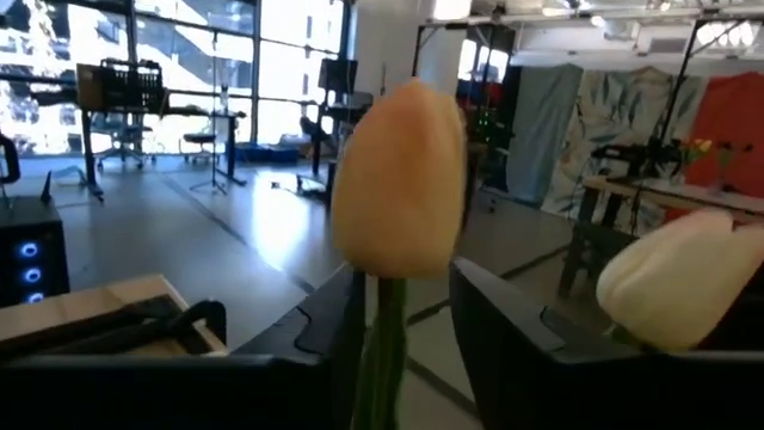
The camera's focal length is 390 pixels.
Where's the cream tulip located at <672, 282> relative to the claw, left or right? right
